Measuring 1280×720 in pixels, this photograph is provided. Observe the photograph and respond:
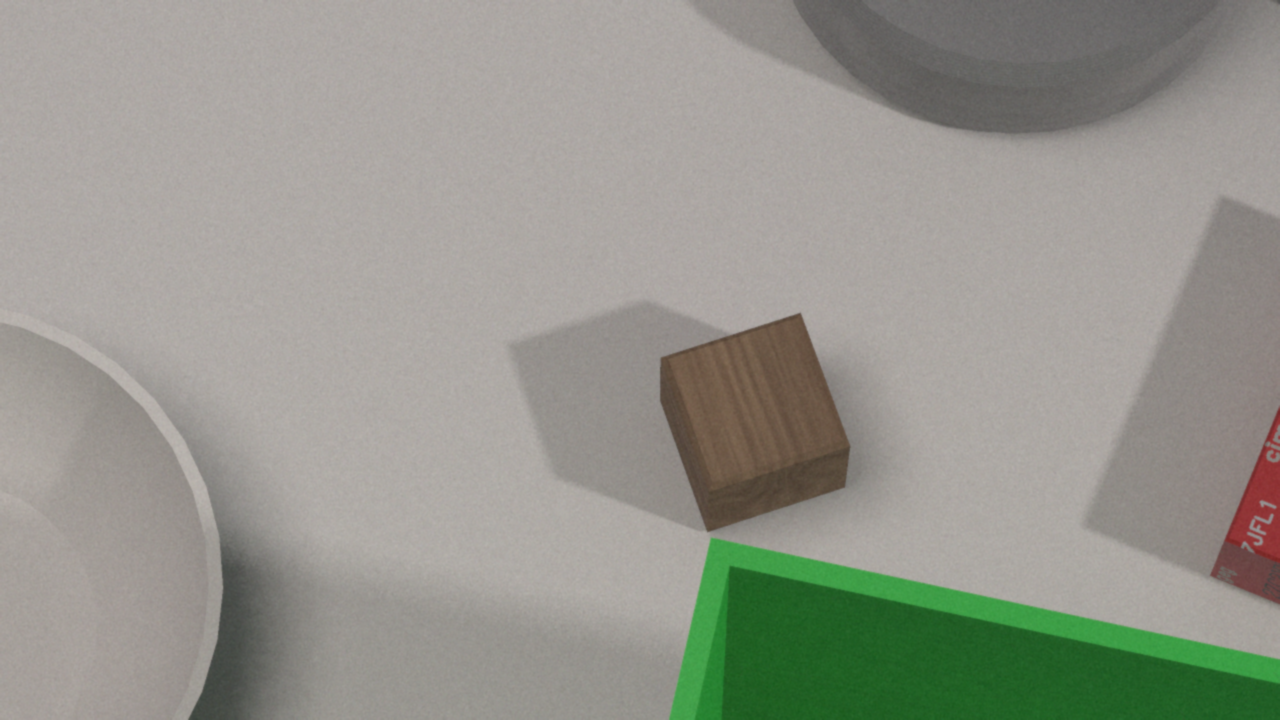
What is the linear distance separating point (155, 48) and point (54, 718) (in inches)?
6.28

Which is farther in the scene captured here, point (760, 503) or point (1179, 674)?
point (760, 503)

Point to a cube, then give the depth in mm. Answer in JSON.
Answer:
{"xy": [754, 422], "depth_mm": 969}

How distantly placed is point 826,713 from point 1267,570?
0.413ft

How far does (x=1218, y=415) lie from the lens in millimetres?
1003

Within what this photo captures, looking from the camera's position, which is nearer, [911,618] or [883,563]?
[911,618]

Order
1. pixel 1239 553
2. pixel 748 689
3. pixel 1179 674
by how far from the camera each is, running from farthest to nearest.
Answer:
pixel 1239 553 → pixel 748 689 → pixel 1179 674

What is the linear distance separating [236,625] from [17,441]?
0.063m

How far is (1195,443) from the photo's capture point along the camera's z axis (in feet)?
3.283

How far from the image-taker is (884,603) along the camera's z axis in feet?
2.675

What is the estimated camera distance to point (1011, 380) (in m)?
1.006

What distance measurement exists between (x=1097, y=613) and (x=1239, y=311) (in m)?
0.078

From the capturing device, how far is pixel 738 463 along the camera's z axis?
966 mm

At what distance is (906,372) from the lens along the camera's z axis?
3.302 ft

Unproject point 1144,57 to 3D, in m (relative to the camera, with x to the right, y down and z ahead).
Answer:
(0.111, -0.067, 0.997)

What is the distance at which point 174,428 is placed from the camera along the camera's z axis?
3.163 feet

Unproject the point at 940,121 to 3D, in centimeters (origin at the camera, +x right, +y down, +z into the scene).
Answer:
(6.8, -5.4, 102.2)

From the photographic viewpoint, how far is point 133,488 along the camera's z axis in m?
0.978
